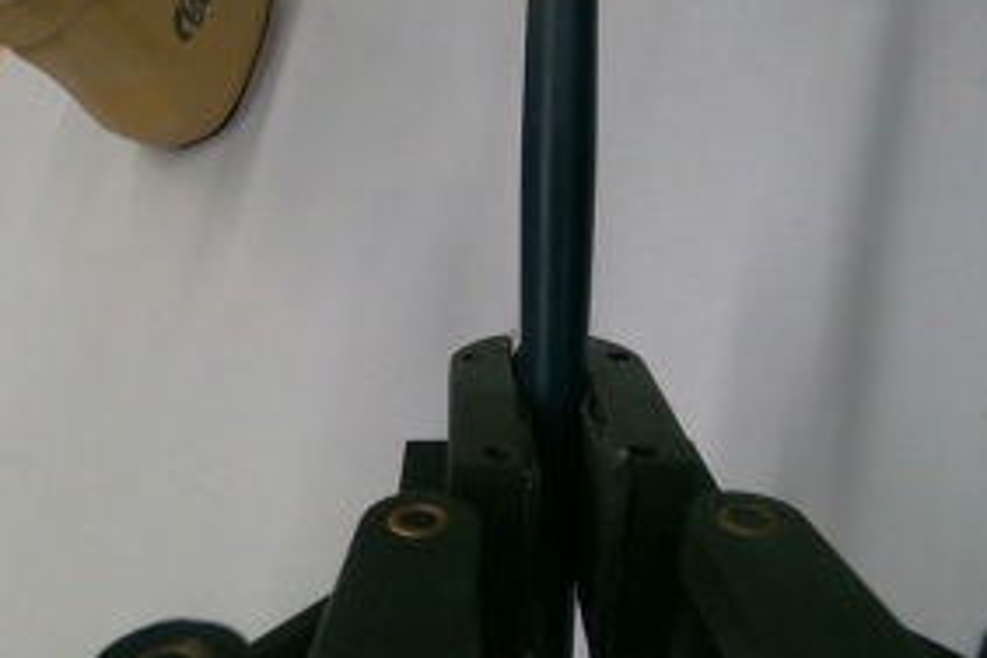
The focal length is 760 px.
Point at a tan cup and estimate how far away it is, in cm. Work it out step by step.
Position in the image: (134, 15)
Edges: (1, 42), (260, 42)
Size in the image = 260 - 1 = 259 px
Physical size ≈ 8.0 cm
Distance from the camera = focal length × physical size / size in the image = 760 × 8.0 / 259 = 23.5 cm
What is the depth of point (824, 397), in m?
0.149
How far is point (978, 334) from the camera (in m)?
0.139
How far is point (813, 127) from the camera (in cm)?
16.5
